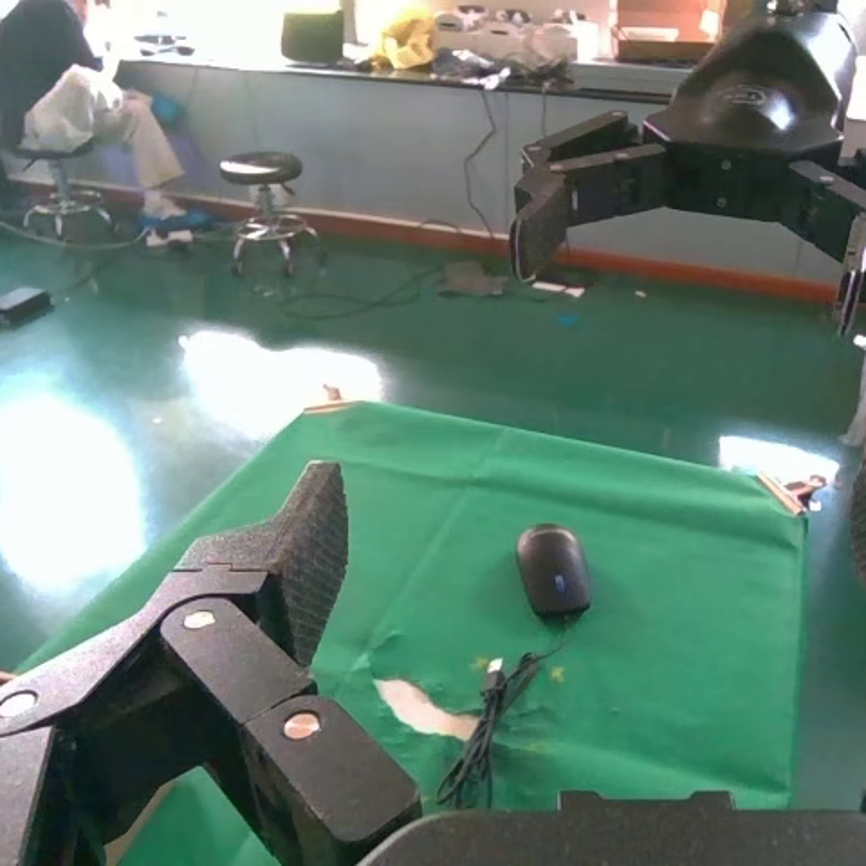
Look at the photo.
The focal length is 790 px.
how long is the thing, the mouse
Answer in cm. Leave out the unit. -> 8.7
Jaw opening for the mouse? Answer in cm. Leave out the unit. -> 6.0
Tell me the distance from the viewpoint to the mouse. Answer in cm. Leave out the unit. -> 67.3
